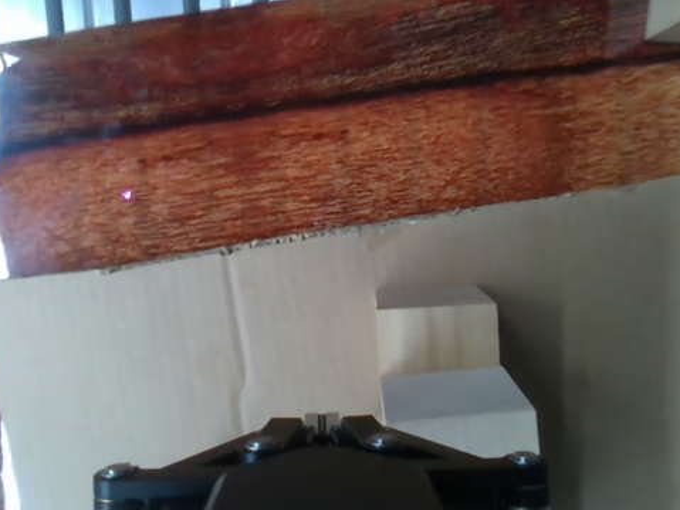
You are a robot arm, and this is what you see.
**Tell me the distance from the viewpoint to point (58,44). [meters] Digits only.**
0.368

**From this vantage point, how far off is point (588,101), in meters? Digits only.**
0.365

**Estimate the camera's range to point (226,279). [meters] Digits only.**
0.375

**What distance separates point (338,341) from the camera, in meters? Digits only.**
0.376

**what is distance between point (338,341) and point (163,210)
[meters] Digits only.**
0.129

**I'm checking: point (163,210) further than 0.18 meters from the camera? Yes or no?**
Yes

**depth of point (301,382)
[meters] Digits only.**
0.379

**Please report the distance between the lens and point (410,232). [meters] Digits only.**
0.370

